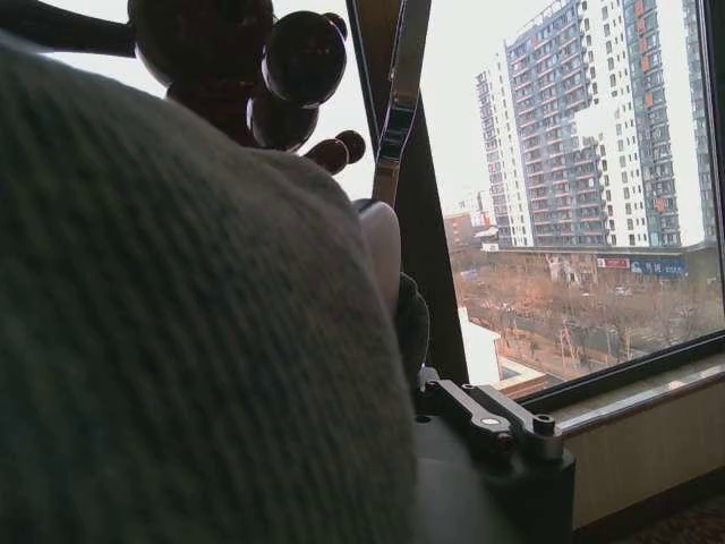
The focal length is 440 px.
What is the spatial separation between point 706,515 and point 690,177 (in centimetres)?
108.3

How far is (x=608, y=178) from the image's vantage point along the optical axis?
4.698 ft

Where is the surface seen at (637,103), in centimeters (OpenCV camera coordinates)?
(90.9, -55.8, 143.3)

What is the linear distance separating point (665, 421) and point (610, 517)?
1.090 ft

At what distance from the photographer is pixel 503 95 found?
1.306 m

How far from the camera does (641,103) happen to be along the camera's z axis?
4.712ft

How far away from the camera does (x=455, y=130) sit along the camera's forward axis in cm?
127.8

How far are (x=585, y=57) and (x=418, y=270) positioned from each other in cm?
85.7

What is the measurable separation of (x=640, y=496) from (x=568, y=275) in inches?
27.46

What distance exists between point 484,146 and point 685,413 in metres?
1.019

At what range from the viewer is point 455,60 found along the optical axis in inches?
49.39

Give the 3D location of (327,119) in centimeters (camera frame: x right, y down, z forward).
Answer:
(-8.6, -42.2, 120.3)

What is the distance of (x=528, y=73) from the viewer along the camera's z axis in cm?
132.0

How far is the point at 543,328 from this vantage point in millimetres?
1419

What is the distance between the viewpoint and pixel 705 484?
136.3 centimetres

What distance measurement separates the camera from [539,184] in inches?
53.83

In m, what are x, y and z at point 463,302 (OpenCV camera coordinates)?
(0.317, 0.084, 1.341)

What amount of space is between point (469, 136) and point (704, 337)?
3.644 feet
